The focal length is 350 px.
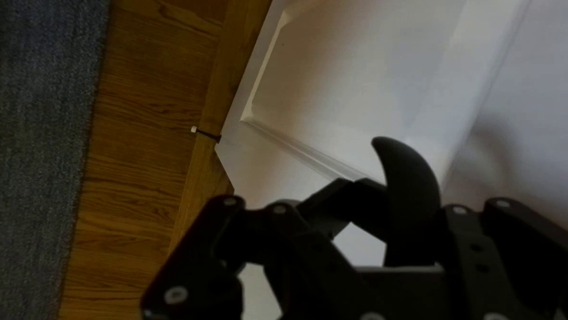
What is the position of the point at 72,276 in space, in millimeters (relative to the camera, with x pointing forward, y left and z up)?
(956, 573, -317)

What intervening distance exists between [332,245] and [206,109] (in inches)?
36.43

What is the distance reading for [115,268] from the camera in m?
0.986

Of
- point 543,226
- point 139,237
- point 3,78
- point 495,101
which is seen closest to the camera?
point 543,226

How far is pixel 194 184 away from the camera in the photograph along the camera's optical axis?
100.8 centimetres

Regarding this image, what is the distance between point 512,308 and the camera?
7.2 cm

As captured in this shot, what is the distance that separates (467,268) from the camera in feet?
0.281

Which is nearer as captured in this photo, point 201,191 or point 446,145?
point 446,145

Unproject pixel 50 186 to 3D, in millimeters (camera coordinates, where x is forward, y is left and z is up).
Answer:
(895, 592, -66)

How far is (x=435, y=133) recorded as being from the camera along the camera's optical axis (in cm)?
19.1

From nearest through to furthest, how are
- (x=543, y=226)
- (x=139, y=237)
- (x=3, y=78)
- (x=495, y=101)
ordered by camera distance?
(x=543, y=226), (x=495, y=101), (x=3, y=78), (x=139, y=237)

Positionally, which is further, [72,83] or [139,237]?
[139,237]

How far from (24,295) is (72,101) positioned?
1.740 feet

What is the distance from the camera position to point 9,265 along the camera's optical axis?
2.963 feet

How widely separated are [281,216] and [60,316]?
1.124m

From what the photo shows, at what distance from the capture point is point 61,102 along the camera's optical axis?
0.868 metres

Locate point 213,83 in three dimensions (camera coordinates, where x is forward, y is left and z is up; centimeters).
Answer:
(97.1, 19.4, 21.2)

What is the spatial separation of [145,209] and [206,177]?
0.609 ft

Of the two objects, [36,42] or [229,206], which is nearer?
[229,206]

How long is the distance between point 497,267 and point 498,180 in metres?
0.086

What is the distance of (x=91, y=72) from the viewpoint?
2.869ft

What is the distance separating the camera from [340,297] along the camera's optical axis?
7.5cm

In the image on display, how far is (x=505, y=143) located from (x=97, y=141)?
94.9 centimetres
